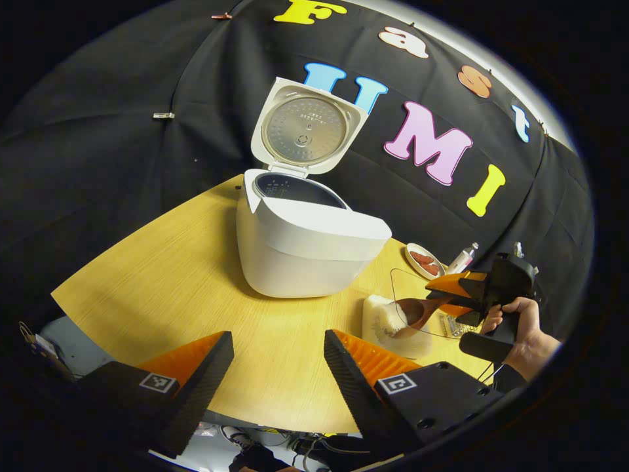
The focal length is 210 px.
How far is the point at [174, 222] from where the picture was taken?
About 41.3 centimeters.
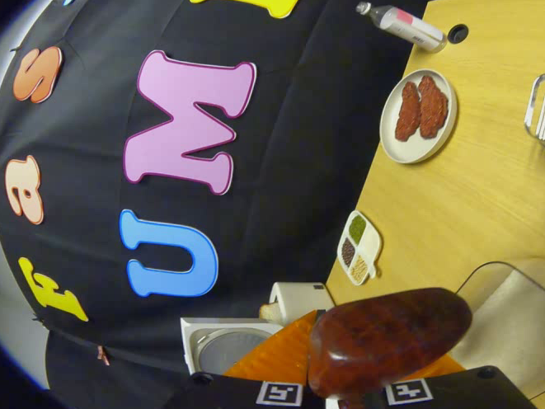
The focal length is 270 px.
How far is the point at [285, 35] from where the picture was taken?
About 53.8 centimeters.
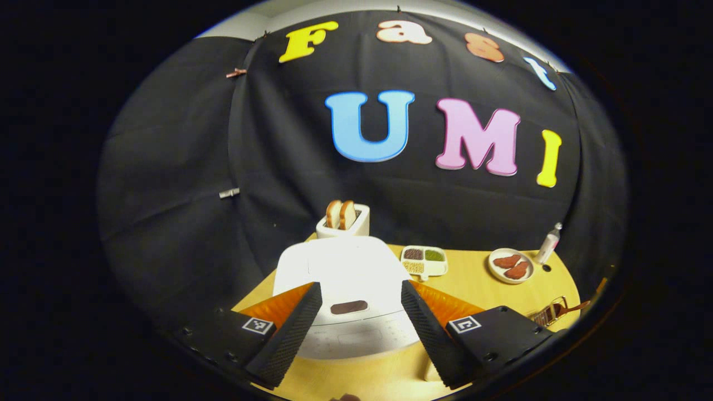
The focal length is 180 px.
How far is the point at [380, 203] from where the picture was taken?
About 67.4 centimeters.
